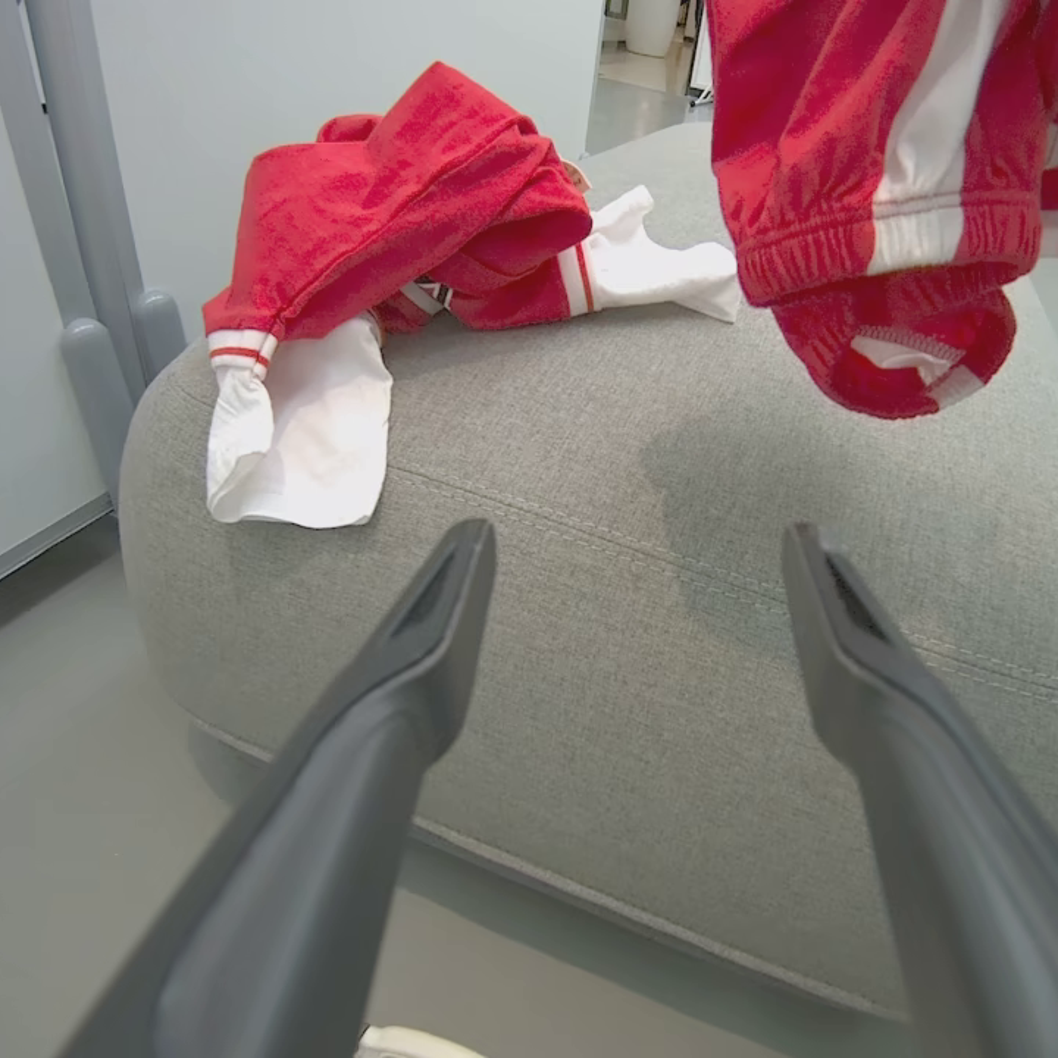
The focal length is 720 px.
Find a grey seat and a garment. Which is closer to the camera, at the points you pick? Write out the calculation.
Grey seat: pixel (626, 431), depth ≈ 33.1 cm
Garment: pixel (941, 134), depth ≈ 16.1 cm
Compare the depths: 16.1 < 33.1
Closer to the camera: garment
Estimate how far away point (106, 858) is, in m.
0.456
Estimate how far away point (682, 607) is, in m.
0.294
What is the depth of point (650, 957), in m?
0.464
